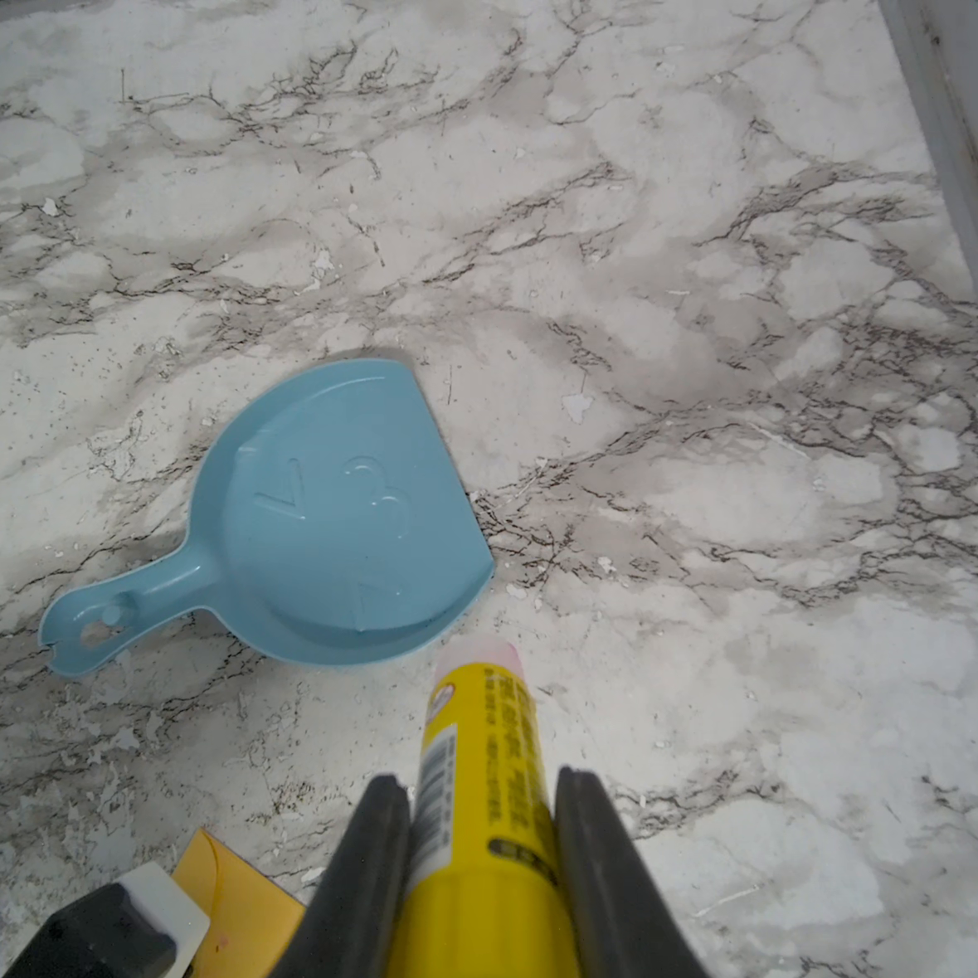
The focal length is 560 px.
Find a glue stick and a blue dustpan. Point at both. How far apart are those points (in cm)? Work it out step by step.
Glue stick: at (484, 938), depth ≈ 5.8 cm
Blue dustpan: at (334, 554), depth ≈ 28.8 cm
Gap across the image ≈ 7.2 cm
Depth gap = 28.8 - 5.8 = 23.0 cm
Straight-line distance = √(gap across the image² + depth gap²) = √(7.2² + 23.0²) = 24.1 cm
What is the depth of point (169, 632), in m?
0.288
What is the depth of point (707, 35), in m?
0.335
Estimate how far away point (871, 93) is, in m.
0.319
